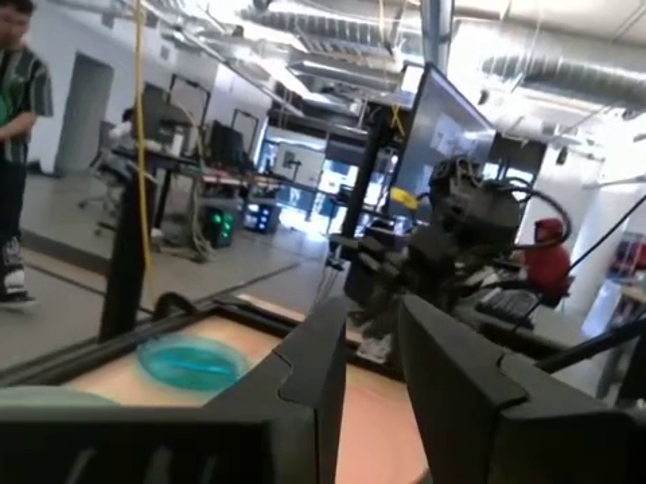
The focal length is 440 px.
Compared with pixel [588, 288], is pixel [117, 51] closer to the camera? Return a boolean.
false
Which is closest to the camera between pixel [182, 276] and pixel [74, 207]?
pixel [182, 276]
distance from camera to pixel [409, 84]? [meters]
5.20
Report the depth value at pixel [256, 70]. [meters]
5.53
Need depth of pixel [295, 219] from the camera. [meters]
5.62
